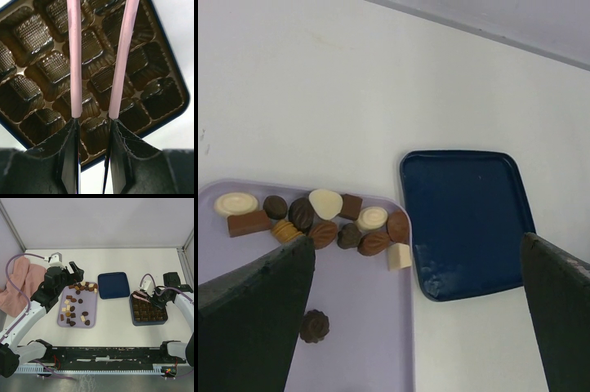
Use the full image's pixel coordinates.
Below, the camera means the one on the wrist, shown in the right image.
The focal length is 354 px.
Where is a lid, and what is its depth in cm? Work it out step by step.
Pixel: (468, 220)
Endpoints: (460, 150), (480, 295)
Size in the image = √((480 - 460)² + (295 - 150)²) = 146 px
True size ≈ 19.3 cm
Distance from the camera = focal length × true size / size in the image = 354 × 19.3 / 146 = 46.8 cm
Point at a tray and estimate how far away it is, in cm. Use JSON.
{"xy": [371, 327], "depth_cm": 36.1}
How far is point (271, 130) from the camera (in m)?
0.380
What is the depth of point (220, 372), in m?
0.078
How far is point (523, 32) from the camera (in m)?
0.626
